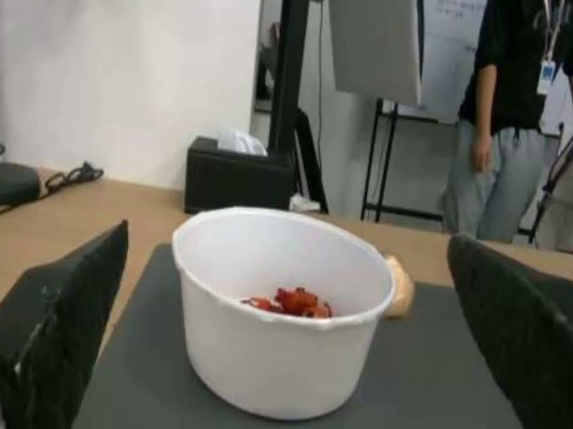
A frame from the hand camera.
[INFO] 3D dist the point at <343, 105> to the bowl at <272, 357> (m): 2.8
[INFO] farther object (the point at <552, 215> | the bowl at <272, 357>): point at <552, 215>
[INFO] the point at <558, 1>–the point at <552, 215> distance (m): 0.8
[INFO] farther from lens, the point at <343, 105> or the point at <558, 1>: point at <343, 105>
